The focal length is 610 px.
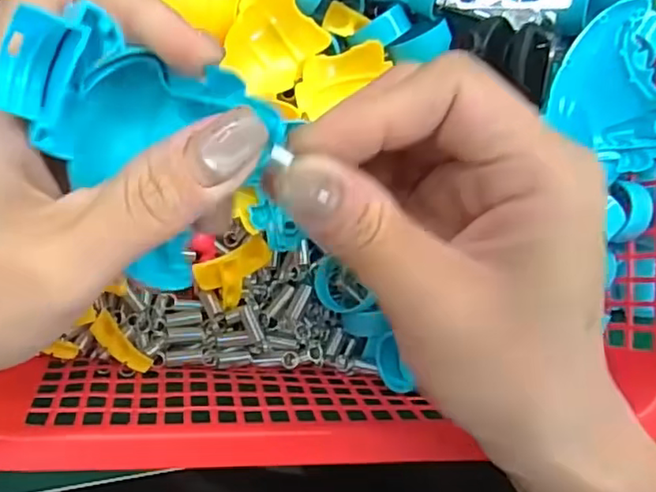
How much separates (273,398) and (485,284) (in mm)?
107

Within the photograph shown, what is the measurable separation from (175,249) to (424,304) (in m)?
0.07

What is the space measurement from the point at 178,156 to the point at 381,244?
57 mm

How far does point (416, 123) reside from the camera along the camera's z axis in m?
0.16

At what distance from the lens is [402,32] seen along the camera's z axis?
254 millimetres

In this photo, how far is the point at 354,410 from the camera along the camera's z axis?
9.21 inches

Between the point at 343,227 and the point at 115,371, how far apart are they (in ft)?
0.42

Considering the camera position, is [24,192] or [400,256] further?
[400,256]

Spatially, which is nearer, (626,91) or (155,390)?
(155,390)

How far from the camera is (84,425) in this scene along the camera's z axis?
20.2cm

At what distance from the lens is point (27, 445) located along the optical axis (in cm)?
19.4

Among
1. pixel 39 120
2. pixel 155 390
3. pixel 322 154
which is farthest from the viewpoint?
pixel 155 390

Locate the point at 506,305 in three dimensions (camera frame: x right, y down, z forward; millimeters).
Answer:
(43, 15, 159)

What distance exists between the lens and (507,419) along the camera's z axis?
0.554ft

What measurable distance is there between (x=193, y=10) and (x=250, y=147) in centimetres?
12.2

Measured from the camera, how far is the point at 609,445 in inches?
6.88

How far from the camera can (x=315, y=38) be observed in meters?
0.25

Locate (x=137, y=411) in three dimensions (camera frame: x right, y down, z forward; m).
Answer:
(-0.070, 0.061, 0.213)

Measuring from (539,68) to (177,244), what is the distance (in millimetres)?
163

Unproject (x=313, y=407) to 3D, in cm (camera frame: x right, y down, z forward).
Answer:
(-0.6, 6.2, 23.1)

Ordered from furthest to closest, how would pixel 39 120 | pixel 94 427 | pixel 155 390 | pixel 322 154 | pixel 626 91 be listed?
pixel 626 91, pixel 155 390, pixel 94 427, pixel 322 154, pixel 39 120

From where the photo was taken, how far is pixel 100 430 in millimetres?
203
